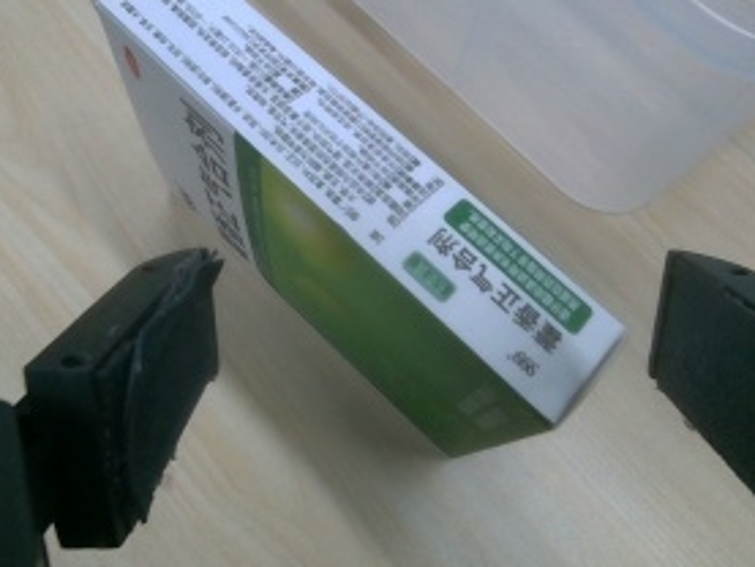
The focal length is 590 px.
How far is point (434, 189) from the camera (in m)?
0.125
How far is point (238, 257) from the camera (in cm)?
21.8
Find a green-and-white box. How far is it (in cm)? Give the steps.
Location: (347, 205)
Opposite edges: (95, 12), (565, 415)
Span in the image = sqrt((565 - 95)**2 + (415 - 12)**2) = 619 px
Physical span ~ 13.9 cm
Depth = focal length * physical span / span in the image = 590 * 13.9 / 619 = 13.2 cm
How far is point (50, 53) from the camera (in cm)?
24.4
